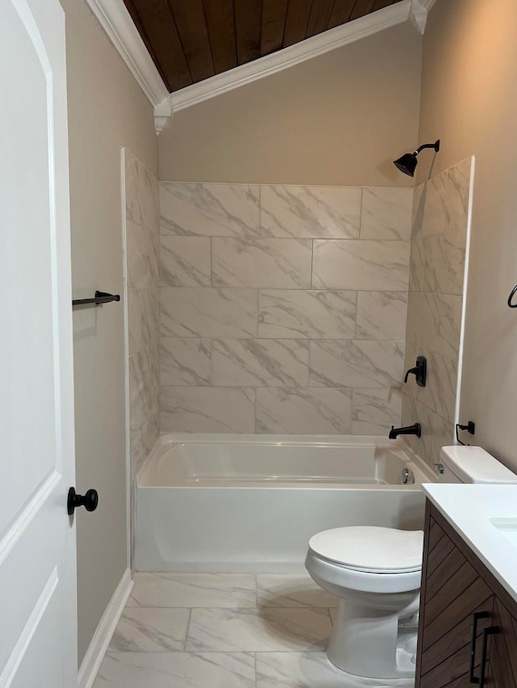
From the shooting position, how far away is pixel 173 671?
6.96 ft

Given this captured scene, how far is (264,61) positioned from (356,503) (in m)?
2.47

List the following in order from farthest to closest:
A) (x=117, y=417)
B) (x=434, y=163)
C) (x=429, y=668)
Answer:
(x=434, y=163), (x=117, y=417), (x=429, y=668)

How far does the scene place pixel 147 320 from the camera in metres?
3.15

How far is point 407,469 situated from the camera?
3063 millimetres

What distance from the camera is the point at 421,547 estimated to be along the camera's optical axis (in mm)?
2106

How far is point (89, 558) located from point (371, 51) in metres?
3.03

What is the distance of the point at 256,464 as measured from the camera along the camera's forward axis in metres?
3.55

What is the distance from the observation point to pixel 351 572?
79.0 inches

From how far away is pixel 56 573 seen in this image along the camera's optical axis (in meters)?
1.22

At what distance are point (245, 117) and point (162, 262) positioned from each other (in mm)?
971

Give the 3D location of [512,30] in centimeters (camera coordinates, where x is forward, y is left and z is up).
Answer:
(209, -91, 113)

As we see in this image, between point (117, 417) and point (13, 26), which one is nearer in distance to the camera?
point (13, 26)

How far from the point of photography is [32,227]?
1054 mm

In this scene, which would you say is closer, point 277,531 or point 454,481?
point 454,481

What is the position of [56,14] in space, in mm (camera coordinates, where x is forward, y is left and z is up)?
(1229, 422, 688)

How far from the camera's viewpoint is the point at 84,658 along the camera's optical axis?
2.00m

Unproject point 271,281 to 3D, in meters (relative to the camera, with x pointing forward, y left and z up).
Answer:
(3.51, -0.08, 0.38)

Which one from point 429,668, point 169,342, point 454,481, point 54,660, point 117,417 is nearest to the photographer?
point 54,660

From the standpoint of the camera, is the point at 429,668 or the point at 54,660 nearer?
the point at 54,660

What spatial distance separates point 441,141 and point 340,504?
1.87 meters

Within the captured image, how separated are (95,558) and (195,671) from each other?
55 centimetres

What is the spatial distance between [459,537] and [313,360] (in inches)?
88.5
